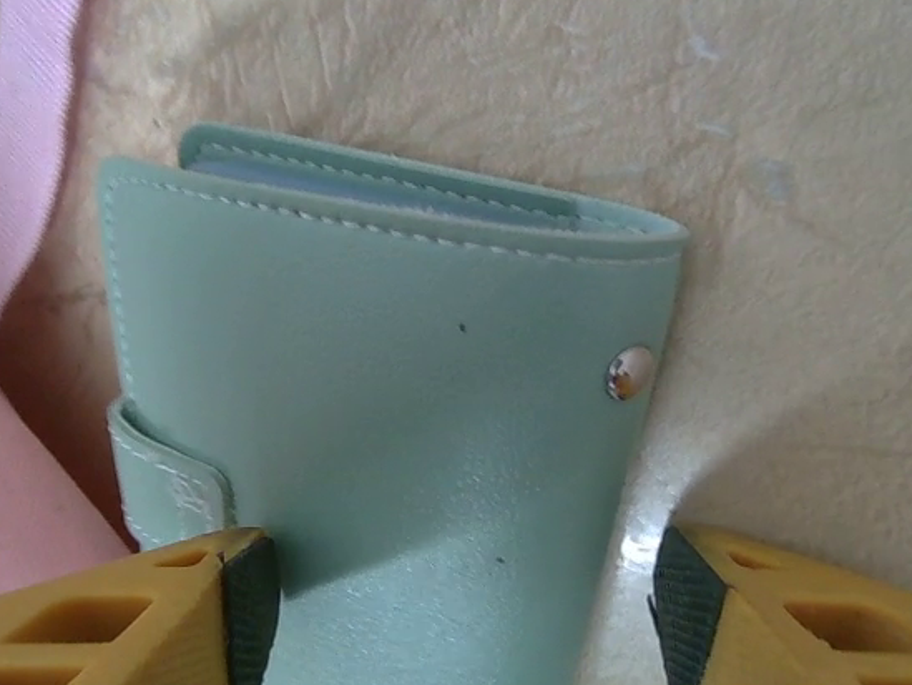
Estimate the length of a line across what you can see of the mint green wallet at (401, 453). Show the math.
Actual size ≈ 7.7 cm
Edges: (119, 399), (619, 496)
Size in the image = √((619 − 119)² + (496 − 399)²) = 509 px
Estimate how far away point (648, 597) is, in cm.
9.7
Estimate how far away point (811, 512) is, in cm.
8.0
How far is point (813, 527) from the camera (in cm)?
8.1
